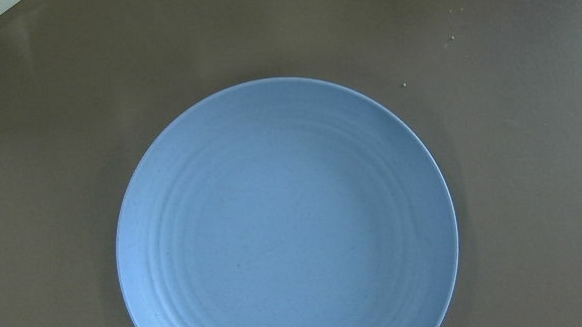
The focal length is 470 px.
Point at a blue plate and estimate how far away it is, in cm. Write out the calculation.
Location: (287, 244)
Edges: (117, 248), (457, 248)
Span in pixels = 457 - 117 = 340 px
Physical span ~ 23.1 cm
Distance from the camera = focal length * physical span / span in pixels = 470 * 23.1 / 340 = 31.9 cm
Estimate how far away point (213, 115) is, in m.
0.315
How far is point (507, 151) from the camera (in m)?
0.337
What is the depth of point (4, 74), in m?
0.333
